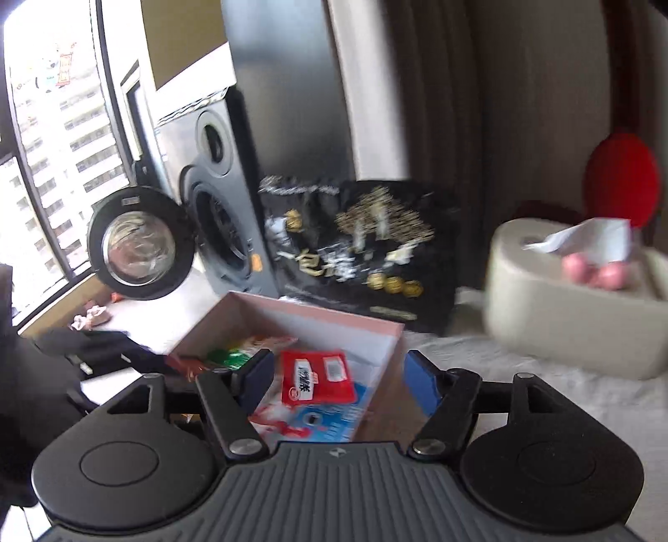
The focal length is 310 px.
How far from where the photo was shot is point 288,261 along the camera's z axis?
1.268 feet

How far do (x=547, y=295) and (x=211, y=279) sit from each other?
1.29m

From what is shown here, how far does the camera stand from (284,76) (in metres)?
0.47

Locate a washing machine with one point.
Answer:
(217, 217)

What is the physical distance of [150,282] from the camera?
1.12 m

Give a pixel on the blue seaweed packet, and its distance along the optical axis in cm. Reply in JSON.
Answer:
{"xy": [326, 421], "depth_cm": 22.9}

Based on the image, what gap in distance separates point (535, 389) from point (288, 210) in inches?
12.78

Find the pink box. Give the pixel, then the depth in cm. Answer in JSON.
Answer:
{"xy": [317, 319], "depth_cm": 28.6}

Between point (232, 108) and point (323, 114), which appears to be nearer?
point (323, 114)

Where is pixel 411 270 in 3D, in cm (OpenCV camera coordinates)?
(7.3, -1.1, 30.3)

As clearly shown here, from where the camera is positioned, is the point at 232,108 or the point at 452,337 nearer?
the point at 452,337

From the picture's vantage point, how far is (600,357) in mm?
213

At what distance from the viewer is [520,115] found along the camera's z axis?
49.1 cm

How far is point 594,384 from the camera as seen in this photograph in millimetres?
216

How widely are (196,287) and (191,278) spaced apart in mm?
110

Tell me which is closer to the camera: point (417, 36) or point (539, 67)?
point (417, 36)

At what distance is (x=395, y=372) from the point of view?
0.789ft

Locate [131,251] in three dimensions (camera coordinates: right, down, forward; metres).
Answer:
(-0.825, -0.119, 1.047)

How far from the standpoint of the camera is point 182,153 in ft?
2.82

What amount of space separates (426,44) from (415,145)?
0.16m

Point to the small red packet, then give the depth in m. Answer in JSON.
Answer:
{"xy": [317, 377], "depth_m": 0.266}

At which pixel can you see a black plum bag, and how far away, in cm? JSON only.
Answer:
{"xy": [358, 249], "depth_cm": 32.9}

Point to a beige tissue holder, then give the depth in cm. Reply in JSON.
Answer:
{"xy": [575, 300], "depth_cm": 20.5}
